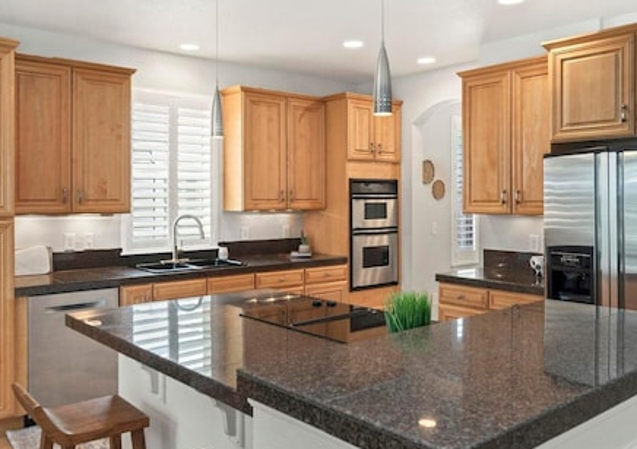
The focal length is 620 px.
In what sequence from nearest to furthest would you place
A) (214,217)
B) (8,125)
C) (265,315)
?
(265,315) → (8,125) → (214,217)

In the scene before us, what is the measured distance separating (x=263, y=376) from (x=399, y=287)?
4672 millimetres

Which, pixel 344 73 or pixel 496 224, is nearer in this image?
pixel 496 224

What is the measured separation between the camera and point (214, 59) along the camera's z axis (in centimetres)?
506

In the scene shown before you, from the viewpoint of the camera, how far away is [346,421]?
1038mm

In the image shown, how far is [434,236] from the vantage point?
6.11 m

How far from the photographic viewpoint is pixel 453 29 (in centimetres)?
427

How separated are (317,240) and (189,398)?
358 cm

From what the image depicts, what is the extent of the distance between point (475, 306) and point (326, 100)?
95.0 inches

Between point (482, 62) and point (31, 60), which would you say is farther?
point (482, 62)

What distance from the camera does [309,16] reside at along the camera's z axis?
3913 mm

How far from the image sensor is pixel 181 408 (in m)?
2.24

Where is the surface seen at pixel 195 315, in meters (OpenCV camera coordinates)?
(-0.51, 0.37, 2.49)

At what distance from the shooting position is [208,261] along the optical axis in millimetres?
4925

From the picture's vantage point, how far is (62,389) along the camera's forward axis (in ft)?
12.2

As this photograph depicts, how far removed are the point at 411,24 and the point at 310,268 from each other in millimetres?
2062

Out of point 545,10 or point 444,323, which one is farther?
point 545,10

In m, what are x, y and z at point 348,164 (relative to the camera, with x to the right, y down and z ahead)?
(0.26, -0.52, 5.42)

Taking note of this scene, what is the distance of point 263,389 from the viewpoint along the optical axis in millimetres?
1224

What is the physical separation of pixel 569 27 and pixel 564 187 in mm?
1304

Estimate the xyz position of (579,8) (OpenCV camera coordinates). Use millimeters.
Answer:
(1567, -1303, 3798)

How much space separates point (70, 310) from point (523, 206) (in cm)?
304

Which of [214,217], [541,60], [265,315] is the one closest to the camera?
[265,315]
